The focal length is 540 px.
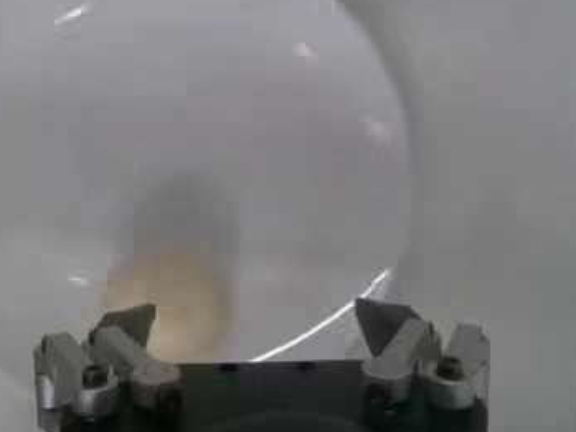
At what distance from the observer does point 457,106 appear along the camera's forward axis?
1.262 ft

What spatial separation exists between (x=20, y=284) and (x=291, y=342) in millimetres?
177

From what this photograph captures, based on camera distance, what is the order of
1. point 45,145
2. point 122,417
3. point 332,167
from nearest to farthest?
1. point 122,417
2. point 45,145
3. point 332,167

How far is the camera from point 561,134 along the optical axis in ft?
1.281

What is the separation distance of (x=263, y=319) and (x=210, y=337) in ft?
0.121

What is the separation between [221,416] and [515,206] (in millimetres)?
309

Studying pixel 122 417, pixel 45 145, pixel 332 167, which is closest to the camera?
pixel 122 417

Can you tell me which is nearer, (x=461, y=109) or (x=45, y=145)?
(x=45, y=145)

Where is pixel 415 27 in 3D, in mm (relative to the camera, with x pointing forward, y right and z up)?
(382, 89, 133)

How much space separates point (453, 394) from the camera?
0.151m

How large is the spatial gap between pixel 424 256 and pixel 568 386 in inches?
5.32

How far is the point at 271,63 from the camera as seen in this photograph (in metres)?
0.357

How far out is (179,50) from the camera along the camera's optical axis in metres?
0.345

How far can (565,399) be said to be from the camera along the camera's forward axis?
0.395m

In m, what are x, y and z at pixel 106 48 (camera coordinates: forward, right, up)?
(0.334, -0.117, 0.108)

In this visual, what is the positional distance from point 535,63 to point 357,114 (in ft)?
0.440

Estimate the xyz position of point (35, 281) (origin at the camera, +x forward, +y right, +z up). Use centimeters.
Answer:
(33.3, -16.0, -4.1)

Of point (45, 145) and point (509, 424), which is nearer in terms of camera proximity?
point (45, 145)

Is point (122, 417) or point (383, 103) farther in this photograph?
point (383, 103)

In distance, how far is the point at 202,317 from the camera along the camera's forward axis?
35.0 centimetres

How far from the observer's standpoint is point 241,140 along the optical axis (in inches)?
14.18

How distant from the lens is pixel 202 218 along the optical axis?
0.358 meters

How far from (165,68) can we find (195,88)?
0.023 metres
